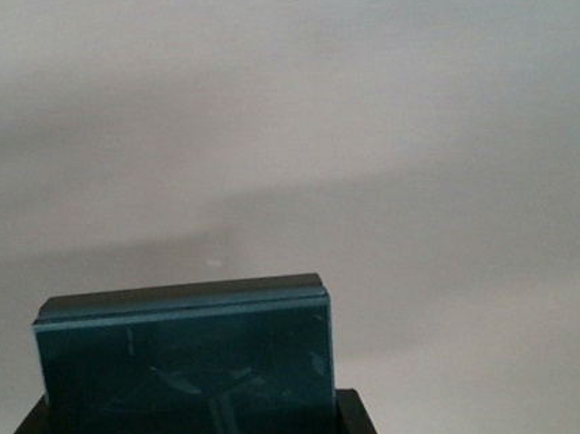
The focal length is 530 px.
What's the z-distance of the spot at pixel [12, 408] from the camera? 22.3 cm.
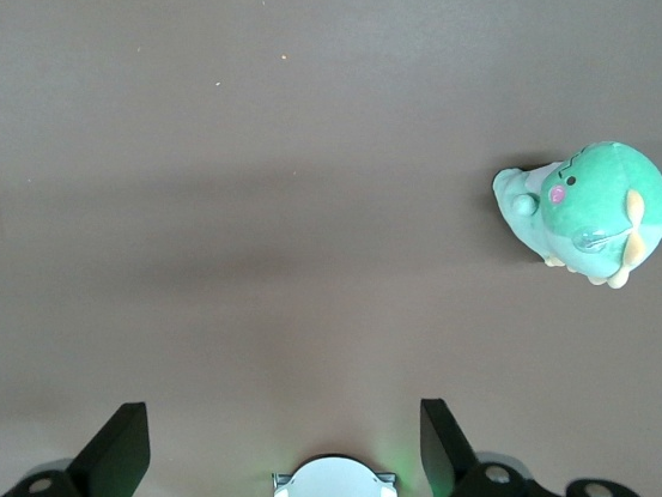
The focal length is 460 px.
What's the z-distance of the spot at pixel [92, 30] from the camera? 51.6 cm.
